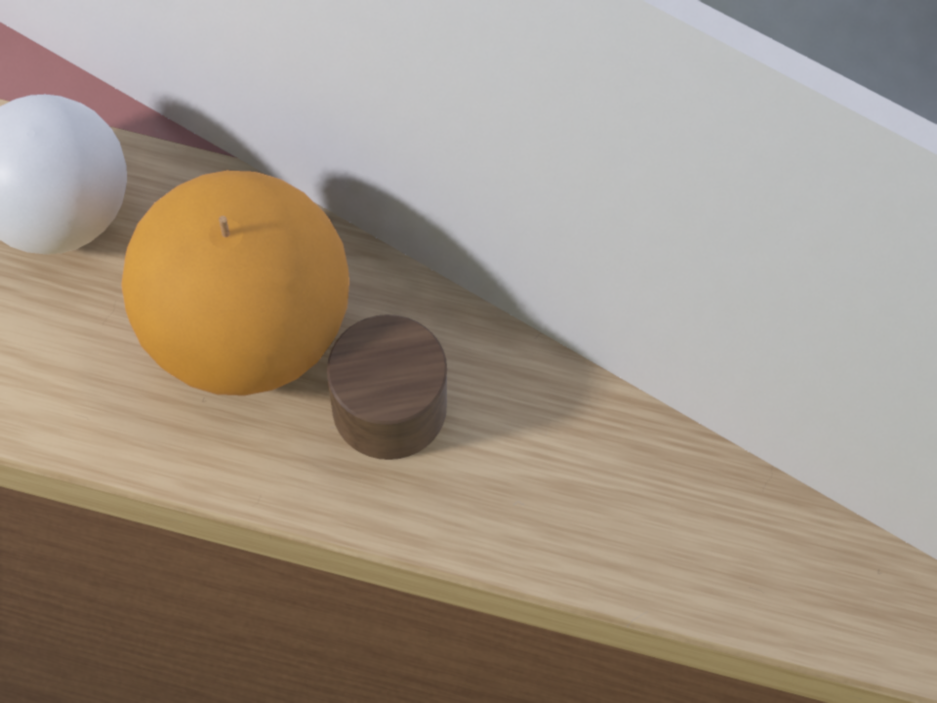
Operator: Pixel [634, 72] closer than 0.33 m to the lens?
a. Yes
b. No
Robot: b
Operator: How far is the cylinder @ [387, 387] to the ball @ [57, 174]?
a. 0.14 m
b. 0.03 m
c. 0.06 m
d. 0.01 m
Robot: a
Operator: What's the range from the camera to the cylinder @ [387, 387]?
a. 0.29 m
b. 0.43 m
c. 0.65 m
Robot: c
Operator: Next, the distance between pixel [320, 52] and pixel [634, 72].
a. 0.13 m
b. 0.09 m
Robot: a
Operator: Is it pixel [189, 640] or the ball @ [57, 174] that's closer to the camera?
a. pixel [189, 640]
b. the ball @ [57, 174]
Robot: b
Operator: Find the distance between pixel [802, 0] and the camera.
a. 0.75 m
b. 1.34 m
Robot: a
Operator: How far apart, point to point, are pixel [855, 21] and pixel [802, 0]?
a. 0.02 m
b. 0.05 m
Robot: a
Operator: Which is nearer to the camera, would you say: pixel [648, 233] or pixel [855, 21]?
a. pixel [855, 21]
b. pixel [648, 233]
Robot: b
